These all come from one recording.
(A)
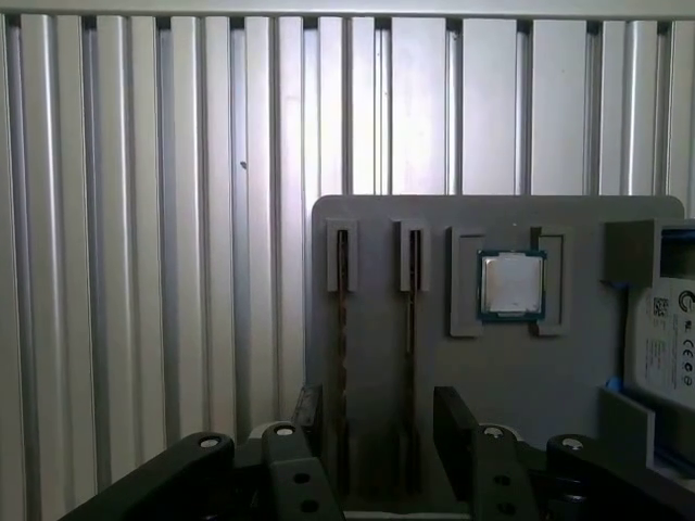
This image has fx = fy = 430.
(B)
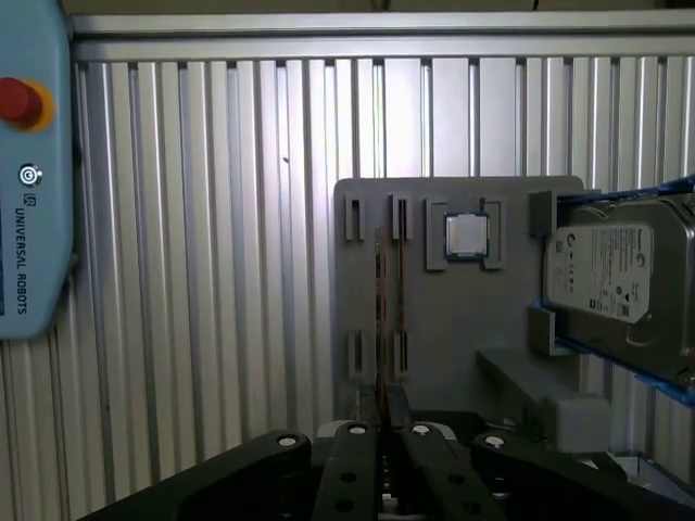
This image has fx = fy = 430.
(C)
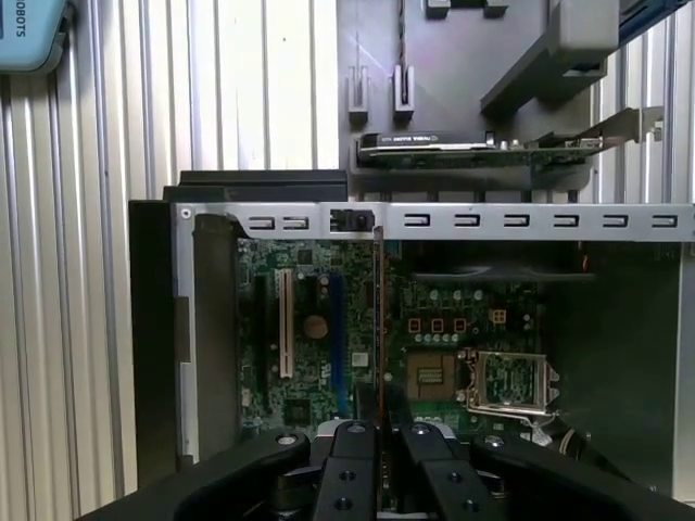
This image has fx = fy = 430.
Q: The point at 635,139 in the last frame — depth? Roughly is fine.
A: 238 millimetres
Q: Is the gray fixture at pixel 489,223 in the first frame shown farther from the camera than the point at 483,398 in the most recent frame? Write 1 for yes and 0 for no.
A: 0
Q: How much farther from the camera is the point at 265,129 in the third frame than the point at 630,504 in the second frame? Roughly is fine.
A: 276 millimetres
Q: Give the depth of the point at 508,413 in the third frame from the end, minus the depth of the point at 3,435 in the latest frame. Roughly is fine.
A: -138 millimetres
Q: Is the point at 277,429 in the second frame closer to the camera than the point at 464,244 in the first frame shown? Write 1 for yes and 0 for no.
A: 0
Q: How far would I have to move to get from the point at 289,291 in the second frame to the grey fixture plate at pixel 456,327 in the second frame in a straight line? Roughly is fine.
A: 143 millimetres
